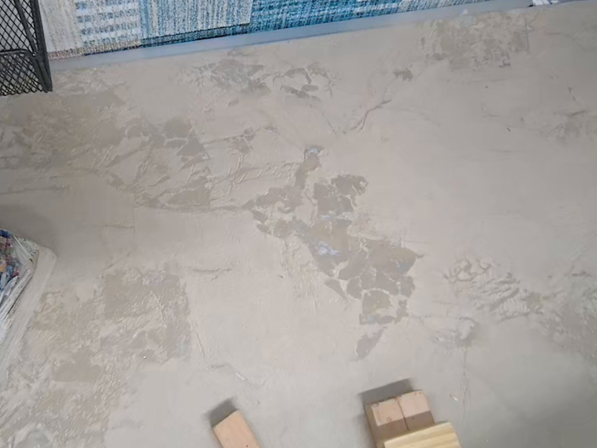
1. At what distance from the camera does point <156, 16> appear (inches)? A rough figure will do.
about 17 in
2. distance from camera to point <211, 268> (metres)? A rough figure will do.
about 0.35 m
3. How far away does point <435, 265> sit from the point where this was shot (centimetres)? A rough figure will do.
about 42 cm
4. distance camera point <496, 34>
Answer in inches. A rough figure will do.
about 23 in
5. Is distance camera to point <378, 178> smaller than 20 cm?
no
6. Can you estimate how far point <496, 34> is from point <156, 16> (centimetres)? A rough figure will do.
about 43 cm
